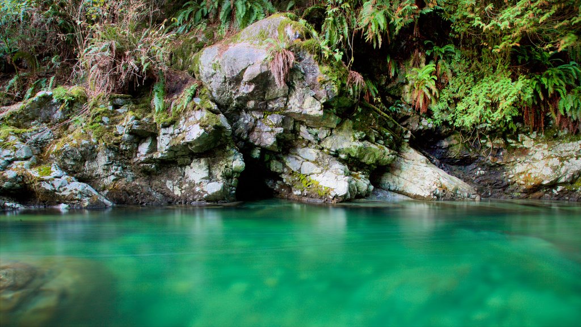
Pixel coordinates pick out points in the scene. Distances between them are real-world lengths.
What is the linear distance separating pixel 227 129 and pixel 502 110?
7.34m

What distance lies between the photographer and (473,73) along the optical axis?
28.0 ft

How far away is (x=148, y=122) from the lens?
22.8 feet

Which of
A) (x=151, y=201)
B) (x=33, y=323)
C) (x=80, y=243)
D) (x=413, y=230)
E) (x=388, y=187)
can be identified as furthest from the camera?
(x=388, y=187)

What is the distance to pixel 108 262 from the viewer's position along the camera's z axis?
3.06 metres

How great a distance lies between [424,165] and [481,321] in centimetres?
691

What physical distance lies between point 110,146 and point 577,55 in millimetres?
11946

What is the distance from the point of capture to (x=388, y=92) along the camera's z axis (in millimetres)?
9398

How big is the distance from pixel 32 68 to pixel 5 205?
5244 millimetres

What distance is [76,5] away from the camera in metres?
8.70

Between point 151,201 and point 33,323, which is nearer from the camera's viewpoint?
point 33,323

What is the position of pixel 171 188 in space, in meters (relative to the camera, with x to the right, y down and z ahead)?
(-2.91, 0.62, 7.15)

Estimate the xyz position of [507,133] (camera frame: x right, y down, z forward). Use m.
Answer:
(6.72, -0.94, 9.04)

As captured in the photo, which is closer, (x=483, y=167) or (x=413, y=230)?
(x=413, y=230)

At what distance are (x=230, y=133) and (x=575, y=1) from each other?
694 cm

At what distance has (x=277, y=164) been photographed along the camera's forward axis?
8.08 m

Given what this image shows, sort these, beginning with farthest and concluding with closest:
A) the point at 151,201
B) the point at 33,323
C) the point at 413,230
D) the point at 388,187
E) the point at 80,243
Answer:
the point at 388,187, the point at 151,201, the point at 413,230, the point at 80,243, the point at 33,323

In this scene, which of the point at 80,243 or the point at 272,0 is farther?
the point at 272,0

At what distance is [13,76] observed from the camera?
28.9ft

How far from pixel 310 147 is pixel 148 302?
603 centimetres

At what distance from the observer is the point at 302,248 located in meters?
3.68

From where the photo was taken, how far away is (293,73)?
7242 mm

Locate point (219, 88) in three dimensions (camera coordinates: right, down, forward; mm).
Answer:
(-1810, -1897, 7426)
